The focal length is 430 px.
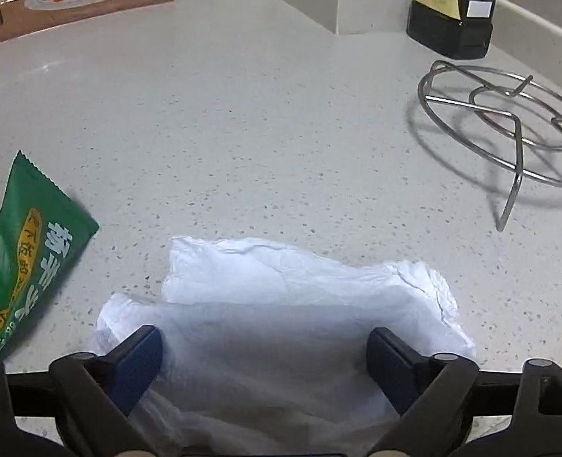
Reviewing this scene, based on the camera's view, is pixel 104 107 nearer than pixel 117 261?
No

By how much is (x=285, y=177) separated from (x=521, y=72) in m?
0.326

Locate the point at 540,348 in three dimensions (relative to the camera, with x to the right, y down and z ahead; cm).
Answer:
(11.7, 5.3, 16.3)

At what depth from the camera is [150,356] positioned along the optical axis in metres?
0.124

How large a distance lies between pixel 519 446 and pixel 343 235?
0.159 m

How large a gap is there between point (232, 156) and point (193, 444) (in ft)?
0.562

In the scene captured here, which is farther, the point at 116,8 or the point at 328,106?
the point at 116,8

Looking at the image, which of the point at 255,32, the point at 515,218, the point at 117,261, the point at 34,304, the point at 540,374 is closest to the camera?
the point at 540,374

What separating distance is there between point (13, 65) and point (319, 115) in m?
0.336

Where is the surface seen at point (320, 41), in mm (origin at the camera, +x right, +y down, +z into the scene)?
(41, -186, 402)

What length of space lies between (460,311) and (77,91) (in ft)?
1.065

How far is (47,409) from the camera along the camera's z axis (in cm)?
7.6

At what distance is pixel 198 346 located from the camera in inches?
5.39

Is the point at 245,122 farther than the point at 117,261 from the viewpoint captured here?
Yes

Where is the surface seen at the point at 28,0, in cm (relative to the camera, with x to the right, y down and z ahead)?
(-31.5, -29.1, 42.2)

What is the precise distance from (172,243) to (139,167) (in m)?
0.077

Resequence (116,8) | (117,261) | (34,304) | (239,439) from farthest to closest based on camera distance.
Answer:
(116,8) > (117,261) > (34,304) > (239,439)

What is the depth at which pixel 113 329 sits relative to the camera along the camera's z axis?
0.144 m

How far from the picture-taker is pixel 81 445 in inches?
2.33

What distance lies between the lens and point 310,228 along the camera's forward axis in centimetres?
21.2

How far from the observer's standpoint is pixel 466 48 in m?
0.385

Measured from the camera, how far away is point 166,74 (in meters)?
0.338

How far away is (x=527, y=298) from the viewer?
0.182 meters
